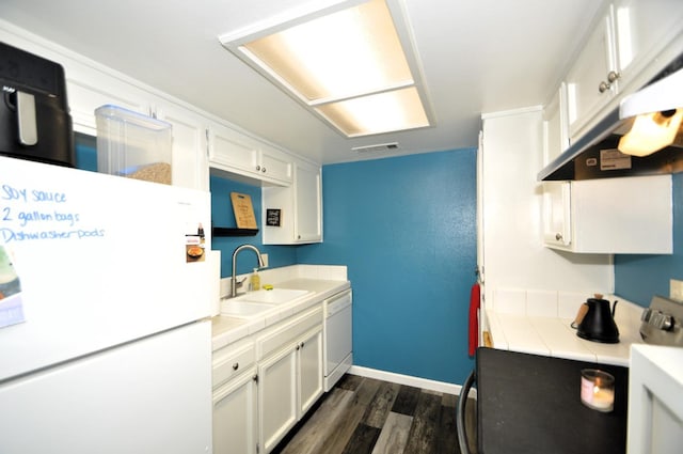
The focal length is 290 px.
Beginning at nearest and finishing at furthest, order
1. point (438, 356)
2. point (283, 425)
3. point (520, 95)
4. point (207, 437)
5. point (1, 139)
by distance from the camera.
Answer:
point (1, 139), point (207, 437), point (520, 95), point (283, 425), point (438, 356)

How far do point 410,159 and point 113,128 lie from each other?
2.22 m

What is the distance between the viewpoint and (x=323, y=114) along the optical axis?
1.78 metres

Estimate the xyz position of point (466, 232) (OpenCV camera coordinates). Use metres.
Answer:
(1.09, 0.05, 2.53)

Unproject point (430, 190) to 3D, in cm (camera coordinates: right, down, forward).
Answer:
(81, -33, 265)

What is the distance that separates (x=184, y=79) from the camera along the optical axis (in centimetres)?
137

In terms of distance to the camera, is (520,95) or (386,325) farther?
(386,325)

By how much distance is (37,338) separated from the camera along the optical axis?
660mm

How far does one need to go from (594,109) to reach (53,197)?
1649mm

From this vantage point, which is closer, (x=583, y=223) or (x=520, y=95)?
(x=583, y=223)

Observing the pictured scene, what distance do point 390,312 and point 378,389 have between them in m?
0.68

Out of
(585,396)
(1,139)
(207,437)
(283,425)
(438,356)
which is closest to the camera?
(1,139)

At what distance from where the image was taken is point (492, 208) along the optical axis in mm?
1812

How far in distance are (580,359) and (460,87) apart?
1.34m

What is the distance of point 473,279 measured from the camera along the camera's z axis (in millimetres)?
2500

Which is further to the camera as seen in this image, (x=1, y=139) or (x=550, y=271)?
(x=550, y=271)

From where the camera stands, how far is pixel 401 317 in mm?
2748

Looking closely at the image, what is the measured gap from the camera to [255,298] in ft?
7.57

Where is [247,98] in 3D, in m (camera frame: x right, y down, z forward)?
(-0.50, -0.68, 1.56)

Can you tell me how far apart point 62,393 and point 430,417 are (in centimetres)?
230

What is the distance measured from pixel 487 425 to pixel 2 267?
1.20m

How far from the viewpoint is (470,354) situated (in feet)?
7.59

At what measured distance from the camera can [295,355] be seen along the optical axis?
79.1 inches
